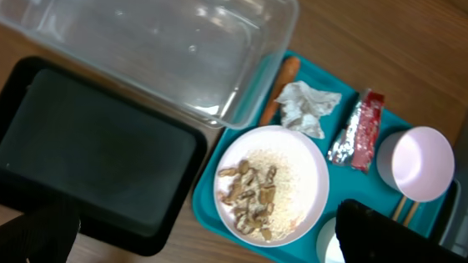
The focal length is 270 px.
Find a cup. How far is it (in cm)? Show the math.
Location: (414, 155)
Edges: (380, 176), (453, 155)
Span in the image = sqrt((453 - 380)^2 + (176 - 155)^2) = 76 px
True span: about 12.1 cm
Distance from the camera = focal length * true span / span in the image = 270 * 12.1 / 76 = 43.0 cm
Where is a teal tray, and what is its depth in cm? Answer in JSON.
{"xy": [356, 186], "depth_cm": 46.1}
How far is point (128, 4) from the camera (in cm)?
39.5
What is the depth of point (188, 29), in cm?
41.0
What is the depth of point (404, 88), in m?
0.485
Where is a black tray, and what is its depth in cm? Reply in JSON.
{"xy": [39, 166], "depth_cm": 37.0}
